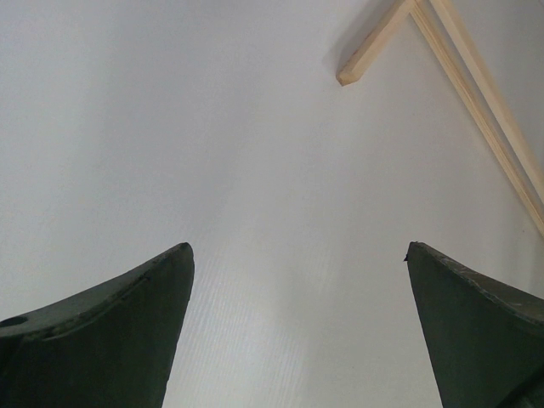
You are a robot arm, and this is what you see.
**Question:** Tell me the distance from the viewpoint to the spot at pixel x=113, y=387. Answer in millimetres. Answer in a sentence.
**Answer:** As far as I can tell, the spot at pixel x=113, y=387 is 90 millimetres from the camera.

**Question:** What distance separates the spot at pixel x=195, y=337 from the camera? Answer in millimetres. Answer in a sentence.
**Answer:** The spot at pixel x=195, y=337 has a depth from the camera of 293 millimetres.

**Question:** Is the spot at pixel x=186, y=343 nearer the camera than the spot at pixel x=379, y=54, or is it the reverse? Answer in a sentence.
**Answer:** Between the spot at pixel x=186, y=343 and the spot at pixel x=379, y=54, the one that comes first in depth is the spot at pixel x=186, y=343.

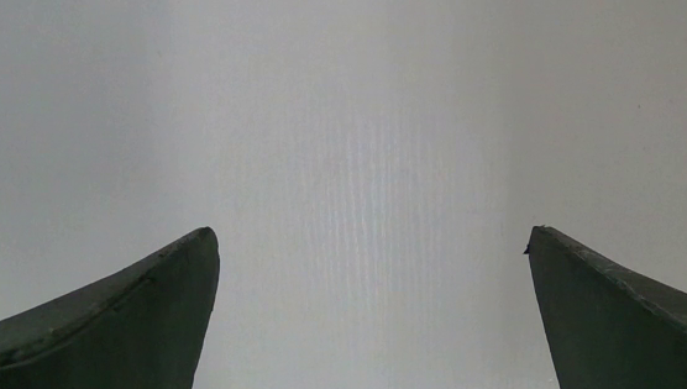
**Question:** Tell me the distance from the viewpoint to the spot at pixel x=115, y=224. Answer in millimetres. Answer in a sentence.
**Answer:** As far as I can tell, the spot at pixel x=115, y=224 is 215 millimetres from the camera.

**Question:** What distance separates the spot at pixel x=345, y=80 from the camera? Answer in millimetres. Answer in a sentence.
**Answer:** The spot at pixel x=345, y=80 has a depth from the camera of 233 millimetres.

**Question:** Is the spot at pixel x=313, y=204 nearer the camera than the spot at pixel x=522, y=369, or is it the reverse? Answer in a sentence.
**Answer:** Between the spot at pixel x=313, y=204 and the spot at pixel x=522, y=369, the one that comes first in depth is the spot at pixel x=313, y=204.

